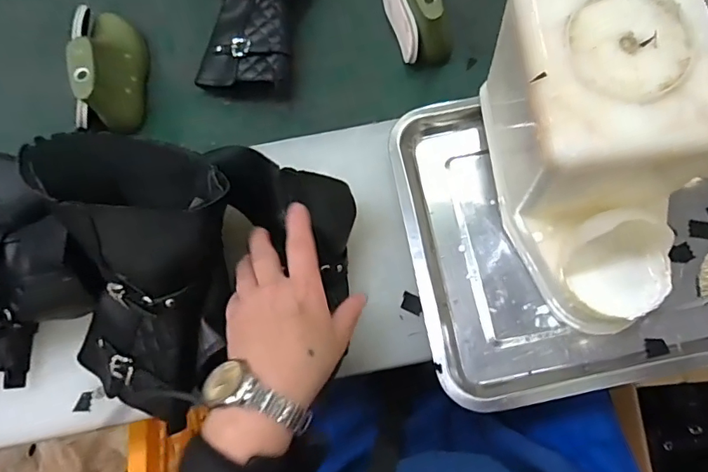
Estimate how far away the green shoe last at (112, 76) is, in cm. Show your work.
Edge pixels: (108, 12), (108, 130)
Real size ≈ 13.4 cm
Size in the image = 130 − 12 = 118 px
Focal length ≈ 500 px
Distance = focal length × real size ÷ size in the image = 500 × 13.4 ÷ 118 = 56.8 cm
